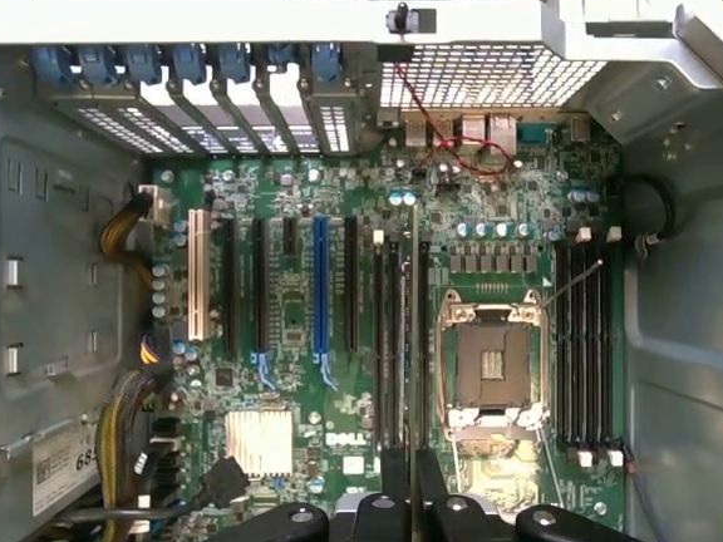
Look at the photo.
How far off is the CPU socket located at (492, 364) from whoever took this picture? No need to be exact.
34 centimeters
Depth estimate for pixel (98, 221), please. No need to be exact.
29 centimeters
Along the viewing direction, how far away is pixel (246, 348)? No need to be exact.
34 centimeters
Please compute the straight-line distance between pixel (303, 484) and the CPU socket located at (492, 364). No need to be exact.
15 centimeters
